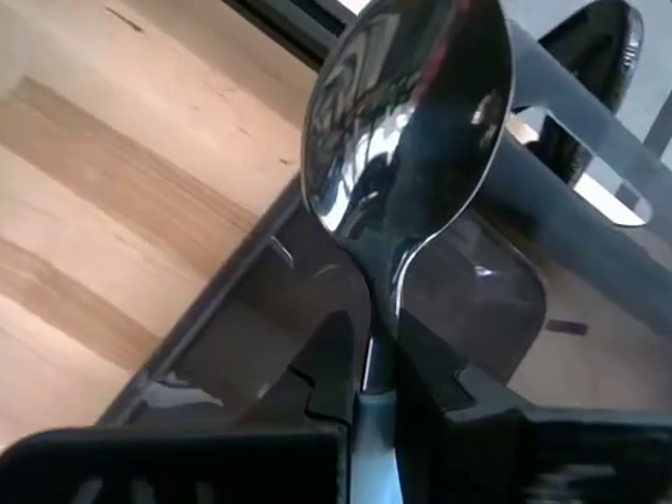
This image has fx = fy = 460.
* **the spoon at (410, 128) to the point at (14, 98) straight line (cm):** 15.5
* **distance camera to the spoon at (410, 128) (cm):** 9.2
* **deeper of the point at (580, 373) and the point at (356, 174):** point at (580, 373)
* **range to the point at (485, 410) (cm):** 6.1
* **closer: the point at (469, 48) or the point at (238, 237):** point at (469, 48)
